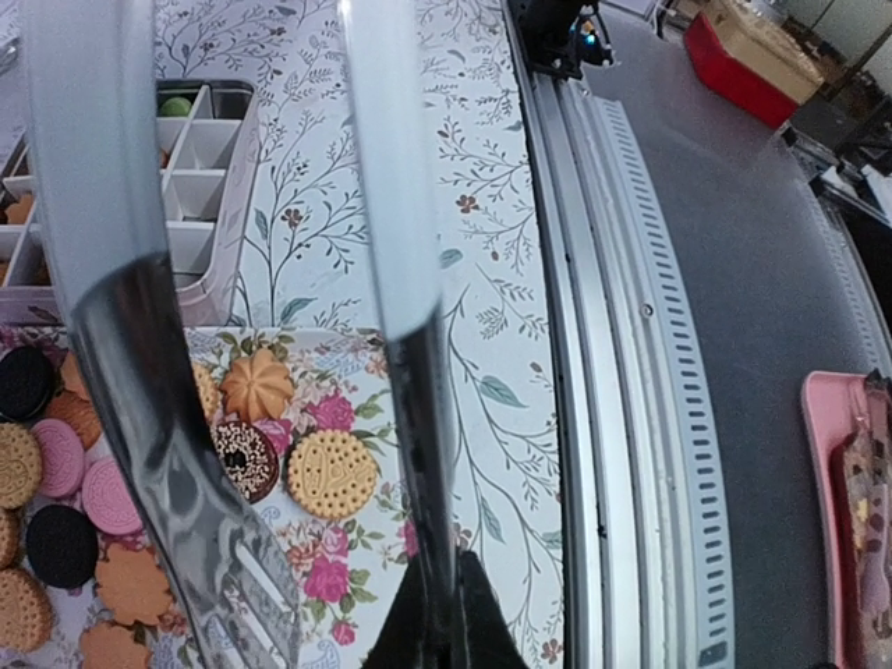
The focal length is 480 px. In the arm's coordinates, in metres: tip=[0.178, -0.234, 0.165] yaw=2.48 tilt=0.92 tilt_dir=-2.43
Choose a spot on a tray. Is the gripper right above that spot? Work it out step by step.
Tray: pixel (209, 145)
Going straight down, the gripper lands at: (370, 553)
Gap right in the image ≈ -0.128 m
Gap up in the image ≈ 0.240 m
Image right, in the arm's axes = (cos(yaw), sin(yaw)) = (cos(2.48), sin(2.48)) = (-0.789, 0.614)
Image up, in the arm's axes = (-sin(yaw), cos(yaw)) = (-0.614, -0.789)
Move = gap right × image right + gap up × image up = -0.128 × (-0.789, 0.614) + 0.240 × (-0.614, -0.789) = (-0.046, -0.268) m
Goal = tip + move = (0.178, -0.234) + (-0.046, -0.268) = (0.132, -0.502) m
Length of the move = √((-0.046)² + (-0.268)²) = 0.272 m
Lined up (within 0.02 m)? 0.272 ≥ 0.02, so no
